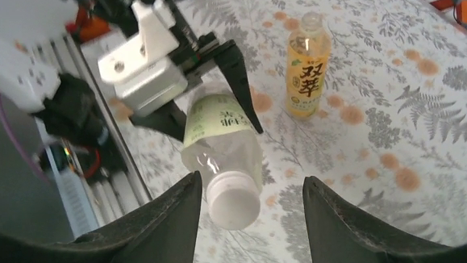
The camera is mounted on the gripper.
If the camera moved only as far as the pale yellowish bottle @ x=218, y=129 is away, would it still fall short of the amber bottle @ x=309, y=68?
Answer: Yes.
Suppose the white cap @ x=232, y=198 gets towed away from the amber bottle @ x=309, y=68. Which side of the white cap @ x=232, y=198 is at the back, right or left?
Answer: Right.
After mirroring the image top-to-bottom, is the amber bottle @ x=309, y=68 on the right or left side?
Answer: Right.
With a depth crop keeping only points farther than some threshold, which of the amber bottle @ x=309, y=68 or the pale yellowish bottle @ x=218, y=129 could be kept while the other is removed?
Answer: The amber bottle.
